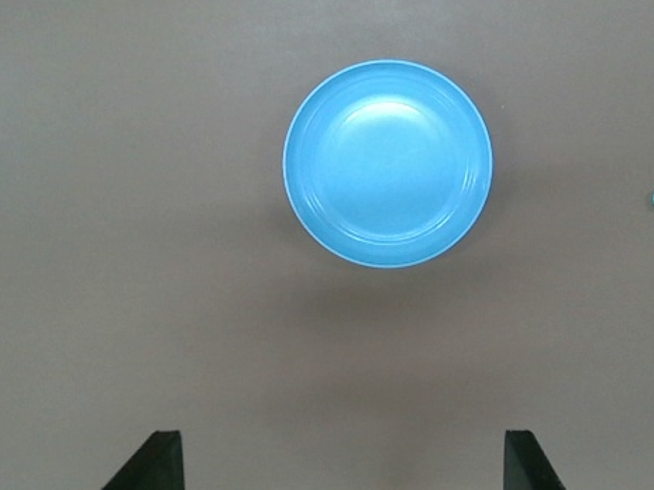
How far from the camera would you say the surface at (185,387) is? [inches] Tell me briefly. Around 24.4 in.
Locate the blue plate with one point. (388,164)
40 in — is the surface at (470,448) closer than that to the camera? Yes
